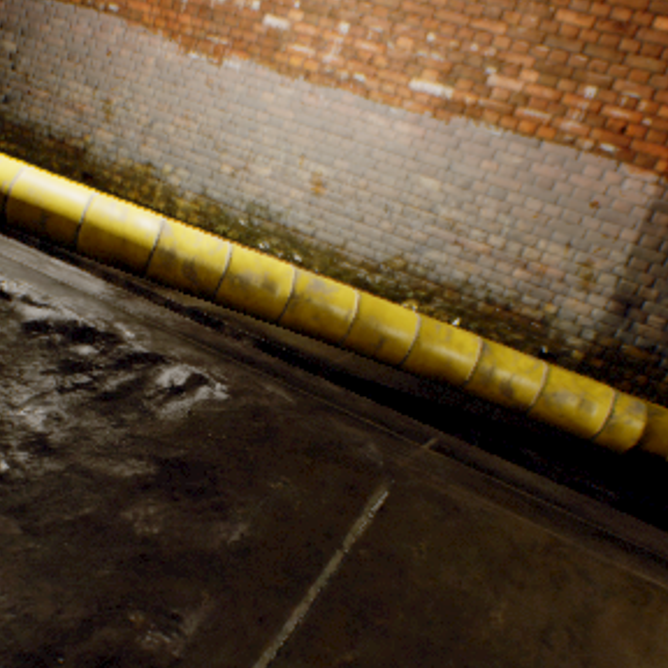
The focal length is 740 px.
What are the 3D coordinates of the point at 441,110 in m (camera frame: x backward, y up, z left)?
(-7.01, 1.88, -0.85)

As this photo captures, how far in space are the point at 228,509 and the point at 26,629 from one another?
1.83 ft

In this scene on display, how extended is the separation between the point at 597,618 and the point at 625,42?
5960 millimetres

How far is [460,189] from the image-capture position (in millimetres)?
6970

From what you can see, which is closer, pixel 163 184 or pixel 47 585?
pixel 47 585

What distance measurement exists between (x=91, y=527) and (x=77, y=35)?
7848mm

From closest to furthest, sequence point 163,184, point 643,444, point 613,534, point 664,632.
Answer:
point 664,632
point 613,534
point 643,444
point 163,184

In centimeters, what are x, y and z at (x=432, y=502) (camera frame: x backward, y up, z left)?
(-173, -40, -21)

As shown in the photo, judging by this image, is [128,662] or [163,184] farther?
[163,184]

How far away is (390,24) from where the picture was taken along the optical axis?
23.3 ft

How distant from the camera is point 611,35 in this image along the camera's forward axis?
6594mm

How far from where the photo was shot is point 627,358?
660 centimetres

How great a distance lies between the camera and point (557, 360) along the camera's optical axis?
6.74 metres

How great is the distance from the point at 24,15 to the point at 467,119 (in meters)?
4.99

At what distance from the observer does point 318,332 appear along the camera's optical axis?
5.20 meters

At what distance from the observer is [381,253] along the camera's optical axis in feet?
23.4

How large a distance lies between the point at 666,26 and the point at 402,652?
6.27 meters

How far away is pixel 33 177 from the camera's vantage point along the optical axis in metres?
4.65

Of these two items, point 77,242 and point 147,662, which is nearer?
point 147,662

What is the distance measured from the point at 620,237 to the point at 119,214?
410 centimetres

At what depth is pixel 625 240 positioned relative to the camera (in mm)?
6625

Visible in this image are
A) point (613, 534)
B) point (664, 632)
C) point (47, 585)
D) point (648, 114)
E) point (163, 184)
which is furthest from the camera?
point (163, 184)

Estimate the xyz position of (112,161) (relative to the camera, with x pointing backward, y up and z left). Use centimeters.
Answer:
(-792, 181, 241)
